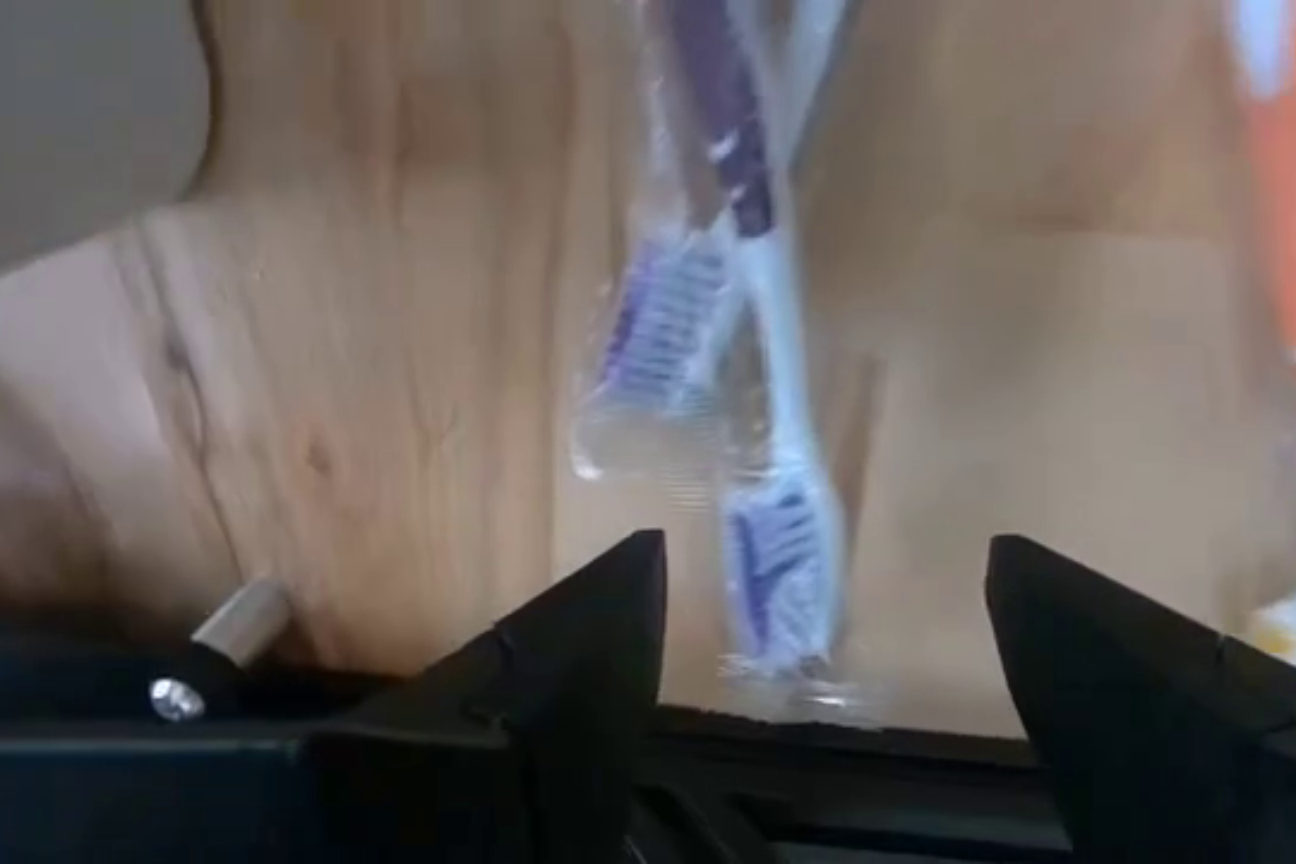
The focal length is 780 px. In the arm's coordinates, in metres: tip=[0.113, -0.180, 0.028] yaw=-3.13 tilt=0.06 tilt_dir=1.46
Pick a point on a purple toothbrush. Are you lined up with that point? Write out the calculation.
Purple toothbrush: at (783, 358)
Going straight down, the gripper lands at: (811, 475)
Offset right in the picture ≈ -0.005 m
Offset up in the picture ≈ 0.022 m
Picture right, in the arm's axes = (cos(yaw), sin(yaw)) = (cos(-3.13), sin(-3.13)) = (-1.000, -0.012)
Picture up, in the arm's axes = (-sin(yaw), cos(yaw)) = (0.012, -1.000)
Move = offset right × picture right + offset up × picture up = -0.005 × (-1.000, -0.012) + 0.022 × (0.012, -1.000) = (0.005, -0.022) m
Goal = tip + move = (0.113, -0.180) + (0.005, -0.022) = (0.118, -0.202) m
Length of the move = √(0.005² + (-0.022)²) = 0.023 m
Lined up (within 0.02 m)? 0.023 ≥ 0.02, so no
